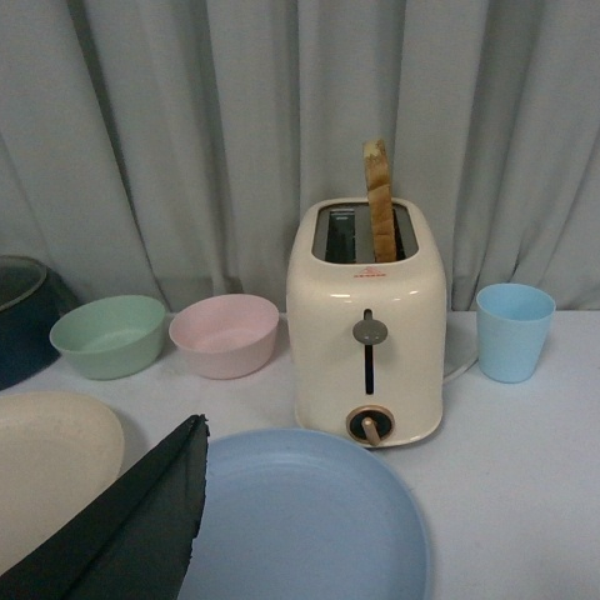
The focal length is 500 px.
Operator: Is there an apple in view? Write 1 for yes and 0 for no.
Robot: 0
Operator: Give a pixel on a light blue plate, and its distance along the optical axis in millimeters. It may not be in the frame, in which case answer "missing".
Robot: (x=305, y=526), 371 mm
